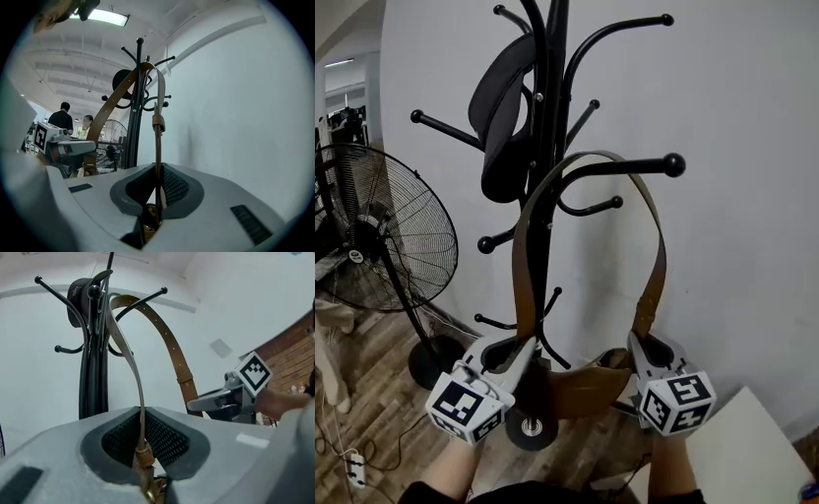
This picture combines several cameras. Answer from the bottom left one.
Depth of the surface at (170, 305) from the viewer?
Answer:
approx. 1003 millimetres
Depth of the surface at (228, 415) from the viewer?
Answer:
approx. 207 millimetres
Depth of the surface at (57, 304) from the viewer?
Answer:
approx. 464 millimetres
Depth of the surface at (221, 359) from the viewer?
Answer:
approx. 1102 millimetres
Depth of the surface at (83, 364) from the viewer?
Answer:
approx. 178 millimetres
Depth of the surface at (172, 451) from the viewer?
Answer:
approx. 80 millimetres
